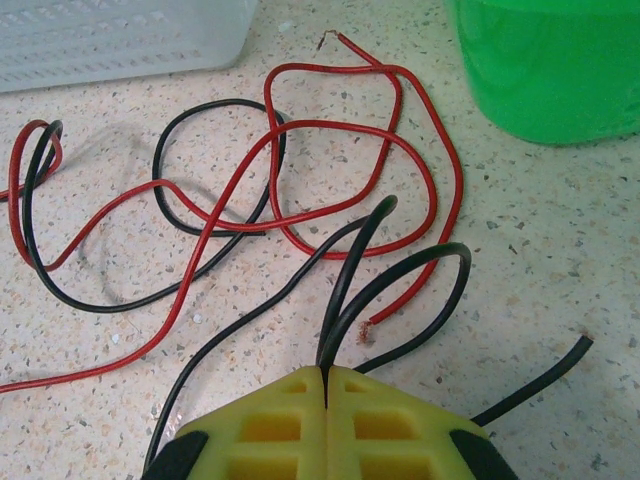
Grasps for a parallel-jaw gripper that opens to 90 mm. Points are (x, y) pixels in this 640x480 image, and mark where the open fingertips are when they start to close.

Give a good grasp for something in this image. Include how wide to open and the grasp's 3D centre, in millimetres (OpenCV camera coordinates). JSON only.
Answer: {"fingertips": [[55, 241], [109, 277]], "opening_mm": 45, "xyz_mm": [-115, 7, 185]}

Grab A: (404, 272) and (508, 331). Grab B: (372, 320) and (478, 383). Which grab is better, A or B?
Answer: A

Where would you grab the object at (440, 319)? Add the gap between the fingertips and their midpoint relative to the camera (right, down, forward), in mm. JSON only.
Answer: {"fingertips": [[400, 355], [491, 269]], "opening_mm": 45, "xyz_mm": [44, 24, 138]}

